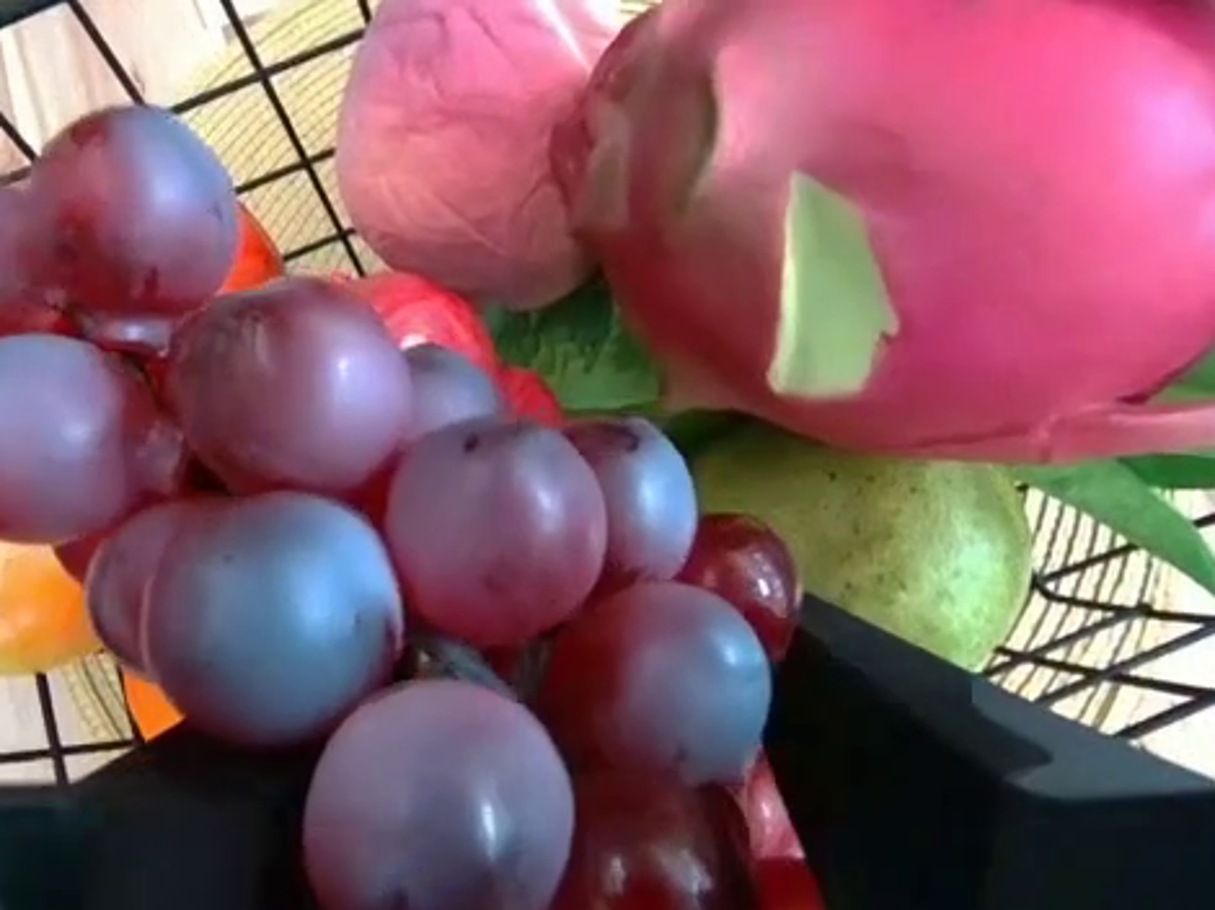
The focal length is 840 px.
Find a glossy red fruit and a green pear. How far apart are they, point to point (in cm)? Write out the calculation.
Glossy red fruit: pixel (740, 564), depth ≈ 8.5 cm
Green pear: pixel (900, 528), depth ≈ 16.7 cm
Gap in the image plane ≈ 5.5 cm
Depth gap = 16.7 - 8.5 = 8.2 cm
Straight-line distance = √(gap in the image plane² + depth gap²) = √(5.5² + 8.2²) = 9.9 cm
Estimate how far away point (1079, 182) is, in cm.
10.8
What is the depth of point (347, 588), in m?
0.07
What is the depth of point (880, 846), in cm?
7.3
